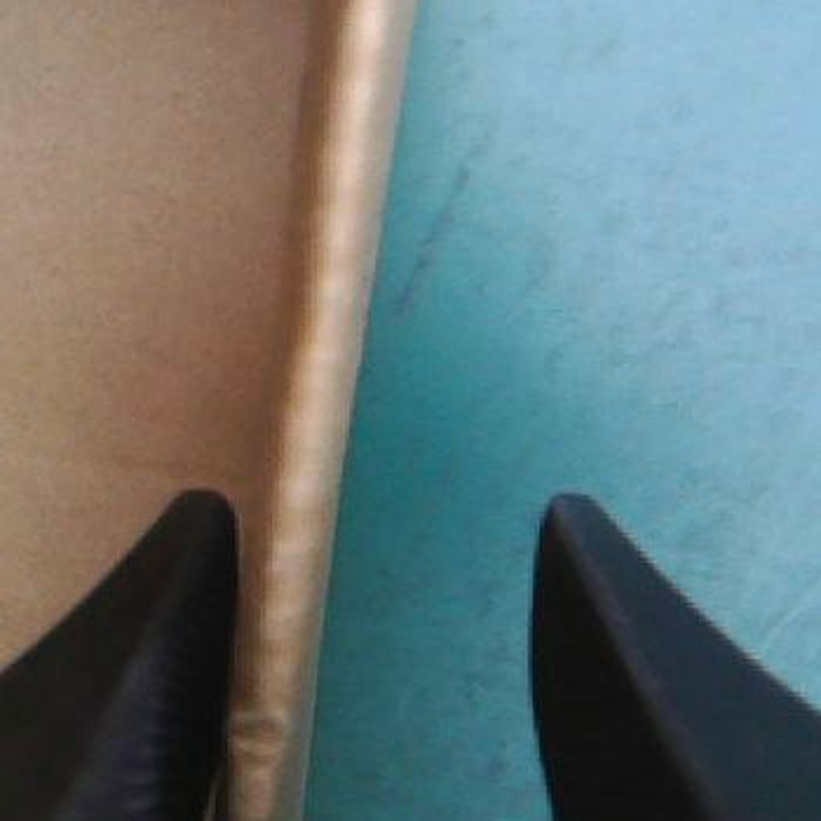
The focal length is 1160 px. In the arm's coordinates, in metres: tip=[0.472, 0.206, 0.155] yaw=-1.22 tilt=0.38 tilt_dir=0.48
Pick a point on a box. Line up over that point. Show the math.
Box: at (12, 57)
Where the gripper would land: (399, 483)
Offset right in the picture ≈ -0.060 m
Offset up in the picture ≈ 0.064 m
Picture right, in the arm's axes = (cos(yaw), sin(yaw)) = (cos(-1.22), sin(-1.22)) = (0.344, -0.939)
Picture up, in the arm's axes = (-sin(yaw), cos(yaw)) = (0.939, 0.344)
Move = offset right × picture right + offset up × picture up = -0.060 × (0.344, -0.939) + 0.064 × (0.939, 0.344) = (0.039, 0.078) m
Target = tip + move = (0.472, 0.206) + (0.039, 0.078) = (0.511, 0.284) m
Distance to move = √(0.039² + 0.078²) = 0.087 m
Already lined up (within 0.02 m)? 0.087 ≥ 0.02, so no
